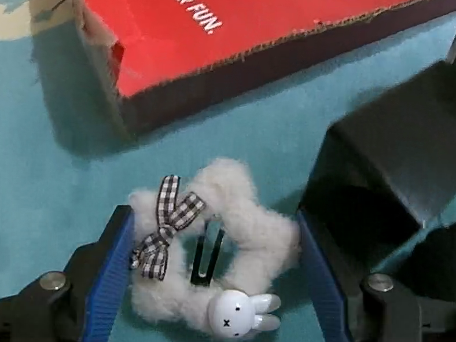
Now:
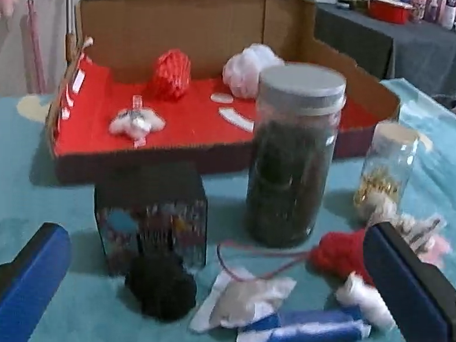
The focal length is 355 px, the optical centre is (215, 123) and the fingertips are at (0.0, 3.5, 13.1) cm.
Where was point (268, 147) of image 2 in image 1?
out of view
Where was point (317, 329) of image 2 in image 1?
out of view
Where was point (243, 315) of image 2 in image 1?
out of view
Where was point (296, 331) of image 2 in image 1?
out of view
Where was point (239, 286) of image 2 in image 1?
out of view
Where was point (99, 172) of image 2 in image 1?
[193, 96]
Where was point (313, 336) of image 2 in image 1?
out of view
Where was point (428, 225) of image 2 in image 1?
out of view
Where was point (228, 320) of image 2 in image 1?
out of view
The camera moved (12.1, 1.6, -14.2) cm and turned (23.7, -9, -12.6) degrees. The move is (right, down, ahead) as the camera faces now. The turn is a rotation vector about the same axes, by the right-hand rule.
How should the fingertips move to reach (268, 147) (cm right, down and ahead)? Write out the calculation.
In image 1: out of view, so can't triangulate
Depth ≈ 22.7 cm
Right of the camera = (x − centre x) × depth ÷ focal length = (268 − 215) × 22.7 ÷ 355 = 3.4 cm
Down from the camera = (y − centre y) × depth ÷ focal length = (147 − 123) × 22.7 ÷ 355 = 1.5 cm
From the fingertips = (right, down, depth) − fingertips = (3.4, 1.5, 22.7) − (0.0, 3.5, 13.1) = (3.4, -2.0, 9.6) cm
Would closing now pinch that exact spot? no
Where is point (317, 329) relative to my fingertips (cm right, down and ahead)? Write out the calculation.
In image 1: out of view, so can't triangulate
Depth ≈ 17.3 cm
Right of the camera ≈ 5.8 cm
Down from the camera ≈ 11.8 cm
From the fingertips = (right, down, depth) − fingertips = (5.8, 11.8, 17.3) − (0.0, 3.5, 13.1) = (5.8, 8.3, 4.2) cm
Would closing now pinch that exact spot? no
